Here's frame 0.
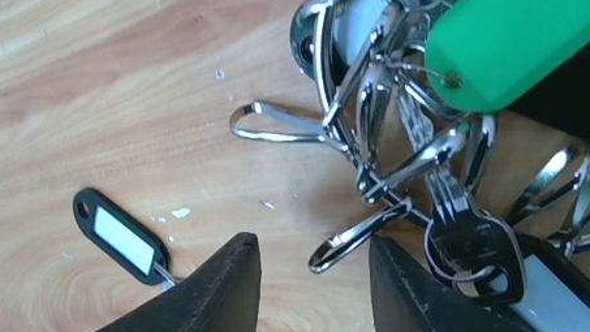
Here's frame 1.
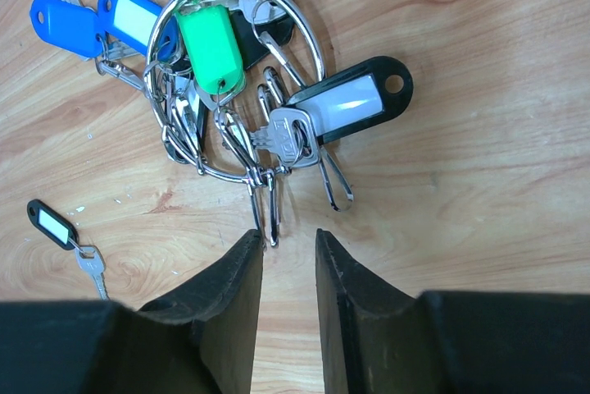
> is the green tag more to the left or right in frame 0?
right
